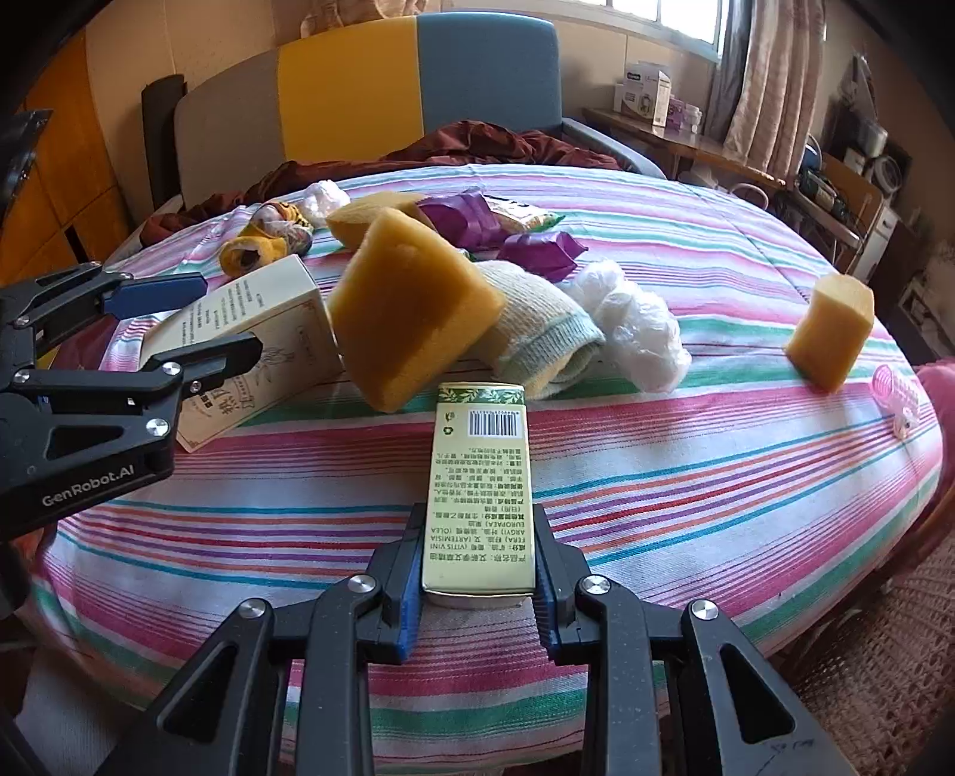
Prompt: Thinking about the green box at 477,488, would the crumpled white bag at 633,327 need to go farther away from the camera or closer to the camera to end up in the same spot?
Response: closer

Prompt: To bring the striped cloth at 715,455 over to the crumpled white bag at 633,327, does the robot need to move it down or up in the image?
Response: up

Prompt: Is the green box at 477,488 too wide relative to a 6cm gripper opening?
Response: nope

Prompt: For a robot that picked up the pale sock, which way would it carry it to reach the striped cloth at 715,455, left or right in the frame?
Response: right

